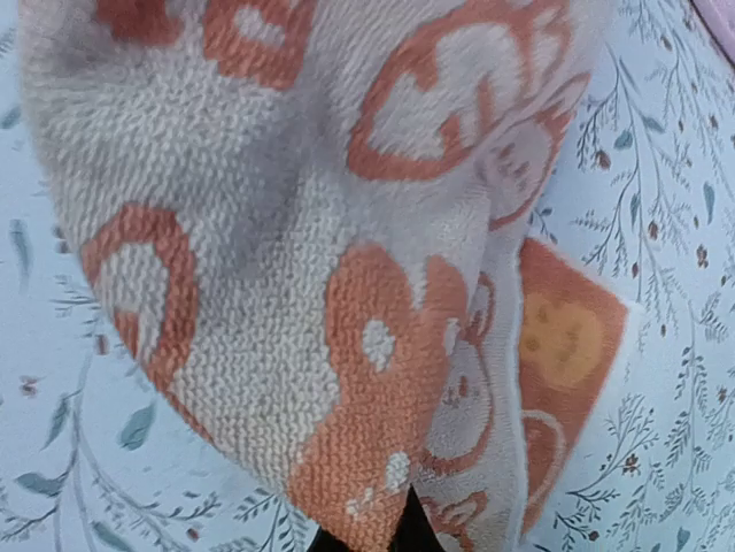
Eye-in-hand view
(1) Pixel (389, 298) is how far from the camera?
Solution: Around 10.7 centimetres
(2) Which object, pixel (546, 189) or pixel (77, 472), has more distance to the camera?
Solution: Pixel (546, 189)
(3) Pixel (32, 216) — depth?
Solution: Around 12.2 centimetres
(4) From the camera's point of view, which is nearer: pixel (601, 483) or pixel (62, 298)?
Solution: Pixel (62, 298)
(5) Checking: how far is pixel (314, 250) from my camera right now?
Solution: Around 10.5 centimetres
(6) Can you measure pixel (77, 472) to pixel (32, 216)?
Solution: Around 10.9 centimetres
